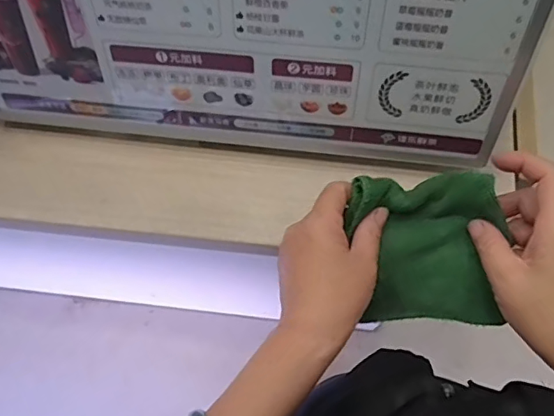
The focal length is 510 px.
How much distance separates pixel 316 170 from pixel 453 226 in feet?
0.40

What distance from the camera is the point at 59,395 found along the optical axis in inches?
47.11

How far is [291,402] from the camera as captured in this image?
12.20 inches

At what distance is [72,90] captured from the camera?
41.5cm

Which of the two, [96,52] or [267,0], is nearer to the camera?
[267,0]

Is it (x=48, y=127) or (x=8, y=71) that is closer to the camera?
(x=8, y=71)

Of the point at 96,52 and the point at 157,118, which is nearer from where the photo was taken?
the point at 96,52

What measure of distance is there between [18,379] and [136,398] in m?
0.30

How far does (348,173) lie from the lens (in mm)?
435

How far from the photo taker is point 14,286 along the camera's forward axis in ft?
4.11

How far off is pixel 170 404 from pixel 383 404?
945 millimetres

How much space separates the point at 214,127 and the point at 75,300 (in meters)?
0.98

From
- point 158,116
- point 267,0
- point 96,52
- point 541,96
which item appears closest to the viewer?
point 267,0

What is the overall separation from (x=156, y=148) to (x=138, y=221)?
0.07m

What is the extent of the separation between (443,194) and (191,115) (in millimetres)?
209

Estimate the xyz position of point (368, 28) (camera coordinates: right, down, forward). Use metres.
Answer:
(0.062, -0.121, 0.343)

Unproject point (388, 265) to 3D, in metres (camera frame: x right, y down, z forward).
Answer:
(0.084, 0.044, 0.386)

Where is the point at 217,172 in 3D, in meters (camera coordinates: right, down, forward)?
(-0.051, -0.031, 0.441)

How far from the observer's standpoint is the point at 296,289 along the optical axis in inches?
13.24

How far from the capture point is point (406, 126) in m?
0.40

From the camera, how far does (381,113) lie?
0.39 metres

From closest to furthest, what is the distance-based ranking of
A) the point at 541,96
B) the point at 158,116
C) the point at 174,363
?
the point at 158,116 < the point at 174,363 < the point at 541,96

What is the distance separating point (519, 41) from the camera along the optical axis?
0.34m
